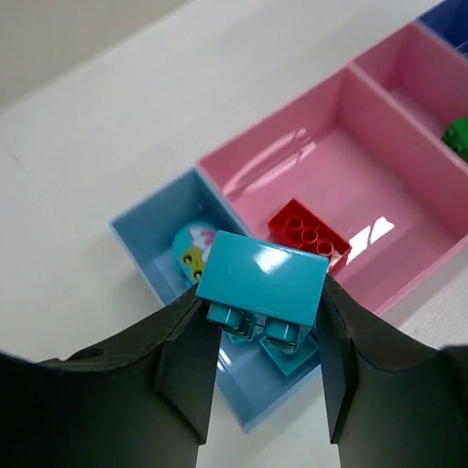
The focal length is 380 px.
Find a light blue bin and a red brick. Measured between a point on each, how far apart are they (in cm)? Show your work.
Light blue bin: at (151, 249), depth: about 31.4 cm
Red brick: at (307, 232), depth: about 30.7 cm
Difference in the image plane: about 12.9 cm
Depth difference = 31.4 - 30.7 = 0.7 cm
Total distance = sqrt(difference in the image plane^2 + depth difference^2) = sqrt(12.9^2 + 0.7^2) = 12.9 cm
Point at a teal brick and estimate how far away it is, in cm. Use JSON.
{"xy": [260, 278], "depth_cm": 10.2}
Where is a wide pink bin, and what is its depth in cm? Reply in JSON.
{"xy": [290, 166], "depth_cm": 35.4}
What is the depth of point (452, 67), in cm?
31.4
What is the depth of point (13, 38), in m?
0.35
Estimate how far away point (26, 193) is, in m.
0.36
